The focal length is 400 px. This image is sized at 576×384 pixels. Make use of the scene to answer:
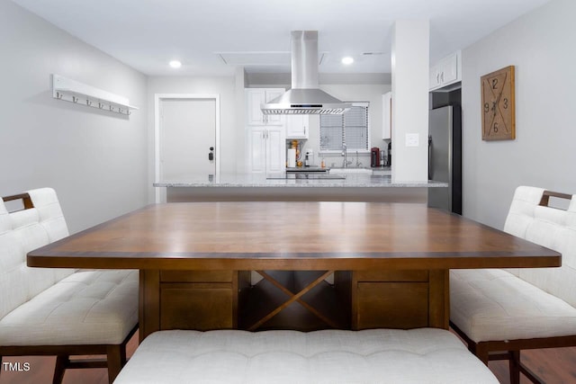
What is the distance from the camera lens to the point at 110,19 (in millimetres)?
3701

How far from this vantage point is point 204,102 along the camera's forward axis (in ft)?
20.8

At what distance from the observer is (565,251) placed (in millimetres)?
1396

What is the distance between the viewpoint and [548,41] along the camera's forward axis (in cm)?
332

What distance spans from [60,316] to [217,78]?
5.46 metres

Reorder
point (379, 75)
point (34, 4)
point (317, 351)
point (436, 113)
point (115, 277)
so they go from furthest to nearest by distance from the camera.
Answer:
point (379, 75)
point (436, 113)
point (34, 4)
point (115, 277)
point (317, 351)

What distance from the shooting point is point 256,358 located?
1047 millimetres

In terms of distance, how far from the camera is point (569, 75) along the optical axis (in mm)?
3096

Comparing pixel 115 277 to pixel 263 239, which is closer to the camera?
pixel 263 239

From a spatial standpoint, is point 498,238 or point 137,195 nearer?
point 498,238

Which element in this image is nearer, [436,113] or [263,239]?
[263,239]

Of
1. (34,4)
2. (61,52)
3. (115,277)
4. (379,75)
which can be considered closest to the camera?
(115,277)

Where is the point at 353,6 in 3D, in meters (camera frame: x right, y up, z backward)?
(0.55, 1.55, -3.36)

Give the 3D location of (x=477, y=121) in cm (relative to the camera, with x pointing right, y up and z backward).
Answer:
(213, 79, -450)

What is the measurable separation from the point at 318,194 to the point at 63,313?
2.31 m

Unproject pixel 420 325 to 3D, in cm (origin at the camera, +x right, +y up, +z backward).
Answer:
(45, -45, -136)

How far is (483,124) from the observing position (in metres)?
4.32

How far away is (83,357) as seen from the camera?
2.10 metres

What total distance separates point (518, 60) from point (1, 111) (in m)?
4.46

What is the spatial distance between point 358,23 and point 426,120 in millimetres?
1113

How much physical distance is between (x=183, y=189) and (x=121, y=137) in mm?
2554

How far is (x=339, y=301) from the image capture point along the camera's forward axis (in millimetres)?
1612

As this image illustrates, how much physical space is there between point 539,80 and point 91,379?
3.92 meters
